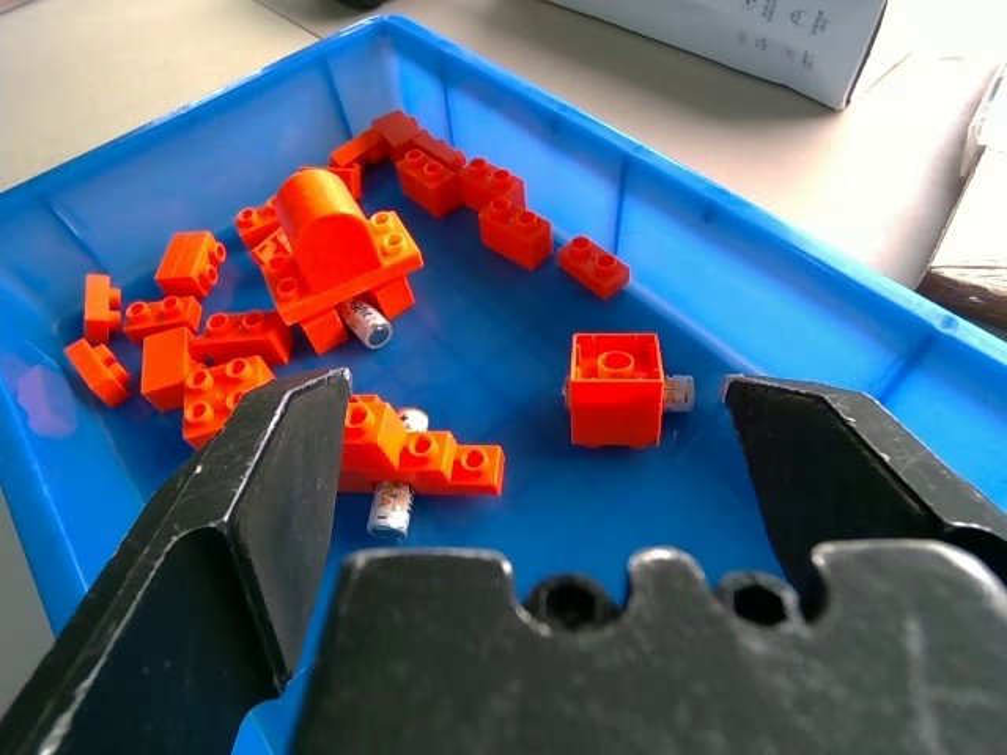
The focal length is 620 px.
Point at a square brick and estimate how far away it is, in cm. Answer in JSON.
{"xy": [612, 390], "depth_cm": 18.8}
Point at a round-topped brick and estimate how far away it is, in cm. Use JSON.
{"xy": [334, 239], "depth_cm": 22.6}
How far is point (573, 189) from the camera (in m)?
0.243
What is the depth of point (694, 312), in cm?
23.1
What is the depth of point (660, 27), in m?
0.340
